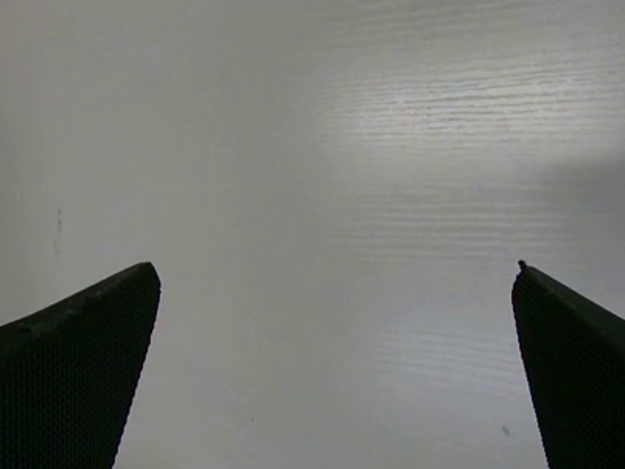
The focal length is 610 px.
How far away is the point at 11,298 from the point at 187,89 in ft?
1.01

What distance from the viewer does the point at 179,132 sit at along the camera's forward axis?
0.40 meters

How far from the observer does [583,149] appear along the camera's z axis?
254mm

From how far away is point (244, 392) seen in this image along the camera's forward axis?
414mm

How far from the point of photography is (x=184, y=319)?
0.43 meters

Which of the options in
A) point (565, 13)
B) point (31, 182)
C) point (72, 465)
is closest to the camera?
point (72, 465)

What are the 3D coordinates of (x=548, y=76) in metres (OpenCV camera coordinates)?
(0.103, -0.069, 0.256)

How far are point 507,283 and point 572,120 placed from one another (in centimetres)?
8.2

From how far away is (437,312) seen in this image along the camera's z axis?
31.4cm

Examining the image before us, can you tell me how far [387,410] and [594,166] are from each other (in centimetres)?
17.7

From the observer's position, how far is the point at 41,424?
10.1 centimetres

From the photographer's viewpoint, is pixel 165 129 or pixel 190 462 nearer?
pixel 165 129

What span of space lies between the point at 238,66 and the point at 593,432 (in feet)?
1.00

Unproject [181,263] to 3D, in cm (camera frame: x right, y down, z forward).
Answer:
(-8.9, 1.9, 42.4)

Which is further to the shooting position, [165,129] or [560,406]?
[165,129]

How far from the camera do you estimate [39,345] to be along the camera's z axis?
0.10 metres

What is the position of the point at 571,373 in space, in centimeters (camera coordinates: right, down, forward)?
(4.7, 2.5, 10.8)

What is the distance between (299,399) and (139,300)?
10.25 inches

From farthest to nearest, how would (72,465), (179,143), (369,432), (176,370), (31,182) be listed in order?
(31,182), (176,370), (179,143), (369,432), (72,465)

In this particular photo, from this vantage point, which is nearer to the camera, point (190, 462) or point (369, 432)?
point (369, 432)

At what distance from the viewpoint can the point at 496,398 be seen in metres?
0.30

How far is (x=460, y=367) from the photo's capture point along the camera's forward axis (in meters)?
0.31

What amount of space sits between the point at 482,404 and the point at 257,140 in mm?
192
